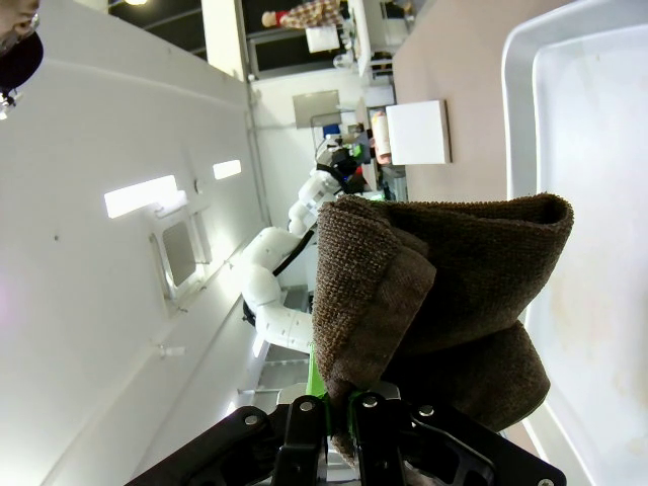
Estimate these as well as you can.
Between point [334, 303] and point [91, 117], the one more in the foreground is point [334, 303].
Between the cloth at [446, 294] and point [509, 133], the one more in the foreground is the cloth at [446, 294].
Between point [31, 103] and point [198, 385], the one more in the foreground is point [31, 103].
